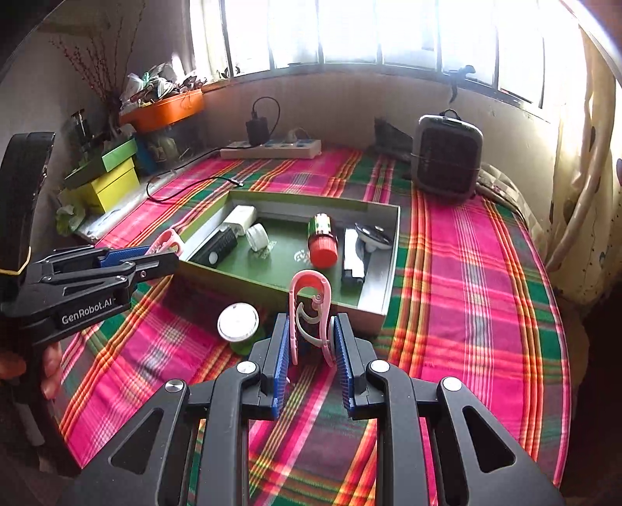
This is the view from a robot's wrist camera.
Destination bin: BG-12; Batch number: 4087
- how far away is the point at (486, 280) from the spot at pixel (506, 180)
I need it in mm. No need to be exact. Digits only.
= 317
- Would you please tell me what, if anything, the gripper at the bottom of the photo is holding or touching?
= It appears to be holding a pink, clip-like object between the tips of its jaws.
- Of the spot at pixel (270, 376) and the spot at pixel (506, 180), which one is farther from the camera?
= spot at pixel (506, 180)
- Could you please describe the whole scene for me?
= A table with a bright cloth stands beside a curved, sunlit window, and a shallow green and grey tray on it holds several small items. Black robot gripper jaws reach in from the bottom with a pink clip-like object between them, and another black robotic arm is at the left. An orange container, a yellow box and a dark rounded device sit around the back of the table.
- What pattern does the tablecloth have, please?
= A multicoloured plaid pattern
- Quick one: depth of the point at (486, 280), in mm? No need to be exact. Digits only.
= 217
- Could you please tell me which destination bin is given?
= BG-12
- In this picture, how far from the camera is the spot at pixel (476, 290), in mm? No need to be exact. Digits only.
= 210
